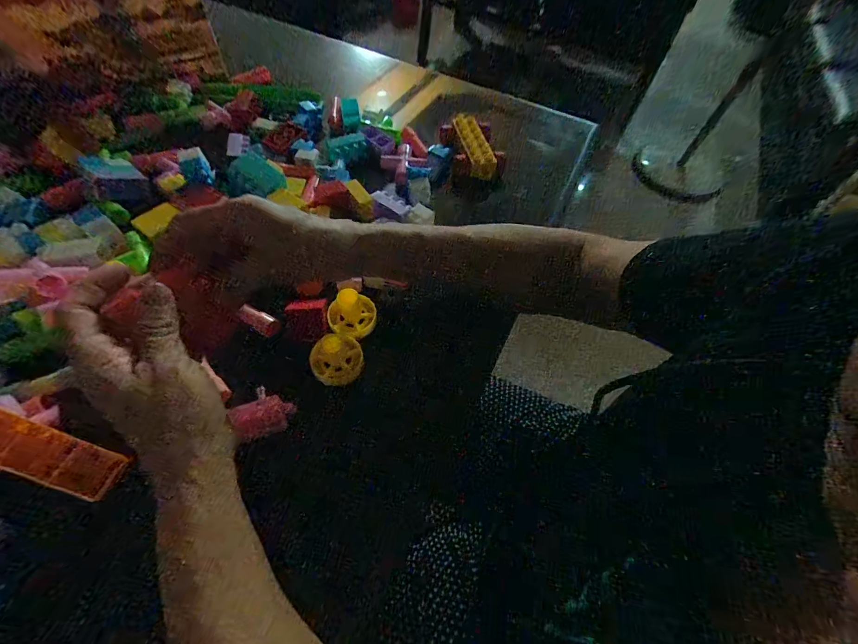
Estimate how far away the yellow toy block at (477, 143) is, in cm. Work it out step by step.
Edges: (464, 113), (487, 181)
Physical size ≈ 8.8 cm
Size in pixels = √((487 - 464)² + (181 - 113)²) = 72 px
Focal length ≈ 370 px
Depth = focal length × physical size / size in pixels = 370 × 8.8 / 72 = 45.2 cm
